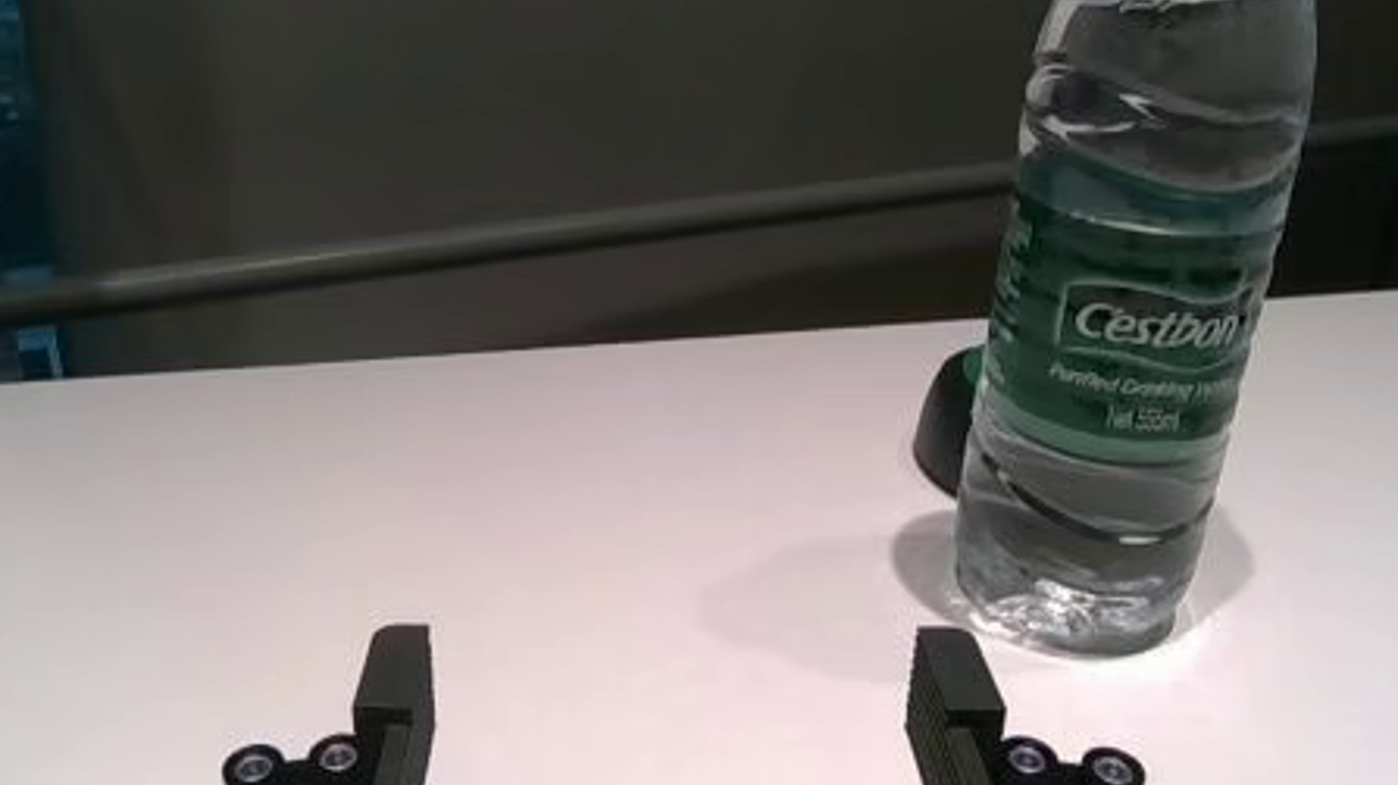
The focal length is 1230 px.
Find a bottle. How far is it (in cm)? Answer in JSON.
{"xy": [1171, 82], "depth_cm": 26.9}
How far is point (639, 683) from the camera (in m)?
0.323
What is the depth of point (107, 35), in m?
0.813
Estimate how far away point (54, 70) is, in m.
0.813
